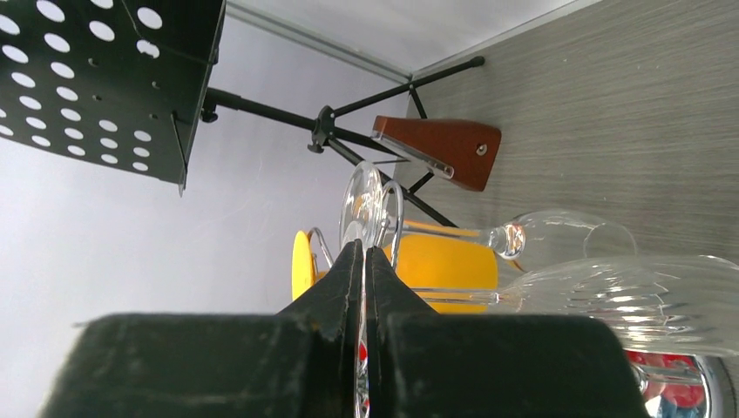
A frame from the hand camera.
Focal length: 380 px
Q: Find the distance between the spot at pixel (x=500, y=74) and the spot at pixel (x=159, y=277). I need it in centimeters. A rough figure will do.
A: My estimate is 77 centimeters.
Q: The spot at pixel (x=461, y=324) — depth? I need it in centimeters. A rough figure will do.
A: It's roughly 3 centimeters from the lens.
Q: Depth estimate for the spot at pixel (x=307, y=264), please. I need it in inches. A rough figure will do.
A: 11 inches.
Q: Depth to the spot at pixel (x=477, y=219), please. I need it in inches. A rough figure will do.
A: The spot at pixel (x=477, y=219) sits about 25 inches away.
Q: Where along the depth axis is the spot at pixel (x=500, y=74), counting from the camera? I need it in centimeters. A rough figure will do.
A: 65 centimeters.
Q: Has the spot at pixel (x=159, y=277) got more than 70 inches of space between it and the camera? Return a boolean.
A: False
